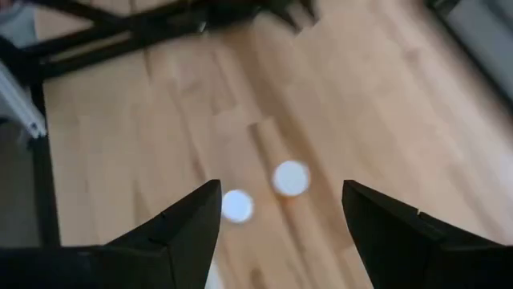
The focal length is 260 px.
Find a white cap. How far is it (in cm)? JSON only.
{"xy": [291, 179], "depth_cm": 33.7}
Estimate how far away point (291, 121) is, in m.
0.44
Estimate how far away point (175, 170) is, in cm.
41.1
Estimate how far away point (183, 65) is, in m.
0.48
